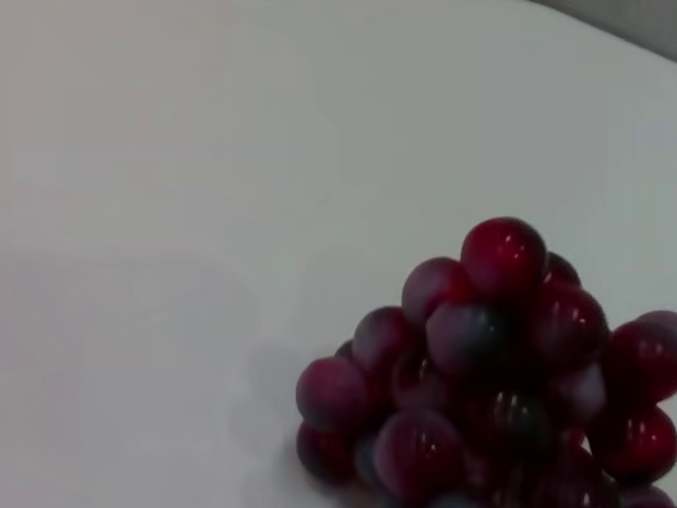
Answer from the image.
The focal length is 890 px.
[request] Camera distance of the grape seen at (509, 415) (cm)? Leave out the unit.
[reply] 19.5
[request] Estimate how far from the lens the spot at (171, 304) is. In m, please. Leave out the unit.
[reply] 0.261
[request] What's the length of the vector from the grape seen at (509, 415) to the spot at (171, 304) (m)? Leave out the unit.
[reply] 0.111
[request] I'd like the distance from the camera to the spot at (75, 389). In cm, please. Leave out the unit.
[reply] 23.2
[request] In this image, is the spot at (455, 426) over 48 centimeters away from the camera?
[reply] no
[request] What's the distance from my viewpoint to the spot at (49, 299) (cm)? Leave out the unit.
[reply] 25.0
